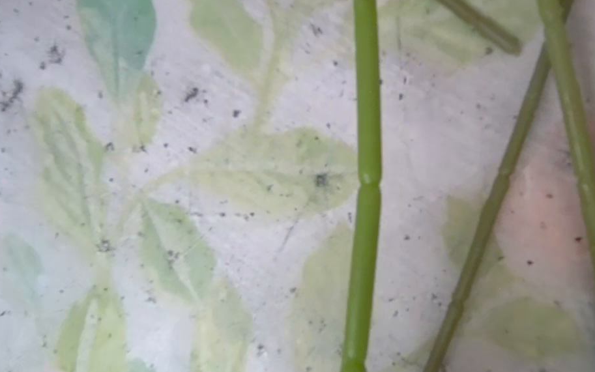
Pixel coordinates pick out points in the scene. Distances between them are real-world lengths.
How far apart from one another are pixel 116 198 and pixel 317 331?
83 mm

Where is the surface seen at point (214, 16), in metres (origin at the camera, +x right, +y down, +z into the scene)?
(-0.027, -0.052, 0.154)

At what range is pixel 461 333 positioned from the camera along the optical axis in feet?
0.410

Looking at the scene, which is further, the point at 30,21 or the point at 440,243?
the point at 30,21

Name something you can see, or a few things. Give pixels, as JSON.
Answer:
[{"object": "thin green stem", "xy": [365, 187]}]

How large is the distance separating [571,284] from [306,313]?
8.0cm

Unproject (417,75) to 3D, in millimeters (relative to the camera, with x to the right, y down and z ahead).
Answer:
(38, -31, 134)

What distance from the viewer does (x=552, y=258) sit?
0.119m

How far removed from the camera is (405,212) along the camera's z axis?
13.3 centimetres

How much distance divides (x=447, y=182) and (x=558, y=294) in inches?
1.75

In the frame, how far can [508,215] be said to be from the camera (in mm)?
124

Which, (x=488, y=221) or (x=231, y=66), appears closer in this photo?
(x=488, y=221)

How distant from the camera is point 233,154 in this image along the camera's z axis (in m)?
0.150

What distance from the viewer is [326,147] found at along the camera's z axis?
0.141 m

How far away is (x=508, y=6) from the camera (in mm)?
128

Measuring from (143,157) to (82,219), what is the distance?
31mm

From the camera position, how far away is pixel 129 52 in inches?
6.42
